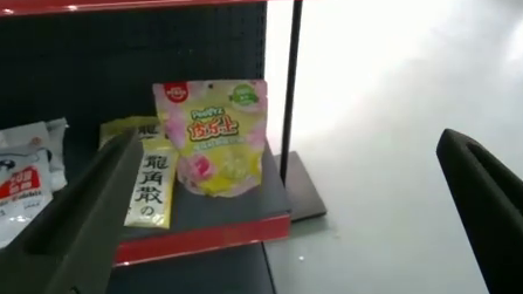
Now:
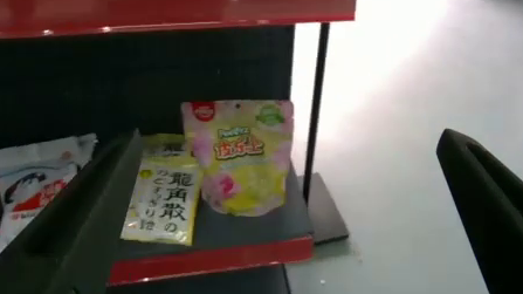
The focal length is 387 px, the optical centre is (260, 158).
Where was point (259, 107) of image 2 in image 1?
[232, 87]
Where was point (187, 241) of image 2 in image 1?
[165, 224]
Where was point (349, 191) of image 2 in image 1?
[325, 168]
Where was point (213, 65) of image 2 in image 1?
[185, 44]
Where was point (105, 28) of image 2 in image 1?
[71, 7]
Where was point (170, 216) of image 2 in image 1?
[146, 199]
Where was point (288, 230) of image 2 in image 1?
[265, 208]
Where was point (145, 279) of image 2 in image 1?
[125, 263]
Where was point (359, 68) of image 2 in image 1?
[333, 46]
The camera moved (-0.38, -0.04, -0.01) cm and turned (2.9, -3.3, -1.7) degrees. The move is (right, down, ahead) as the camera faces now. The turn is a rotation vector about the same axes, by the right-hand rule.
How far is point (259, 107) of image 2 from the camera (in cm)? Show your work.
Same point in image 1: (232, 87)
Lens distortion: small
Without the rotation = (232, 87) rotated by (-2.9, 3.3, 1.7) degrees = (256, 107)
Disparity in x = 256 − 259 = -3 px, too small to triangulate
Depth by eye ≈ 58.0 cm
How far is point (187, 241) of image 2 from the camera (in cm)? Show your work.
Same point in image 1: (165, 224)
Lens distortion: small
Without the rotation = (165, 224) rotated by (-2.9, 3.3, 1.7) degrees = (185, 241)
Disparity in x = 185 − 187 = -2 px, too small to triangulate
Depth by eye ≈ 62.8 cm
